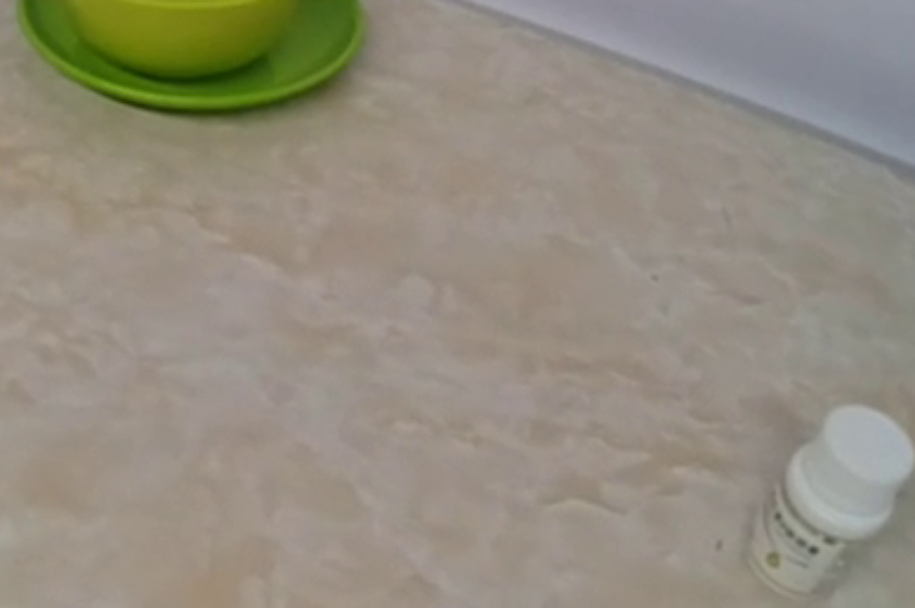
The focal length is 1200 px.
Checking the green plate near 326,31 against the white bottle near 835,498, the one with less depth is the white bottle.
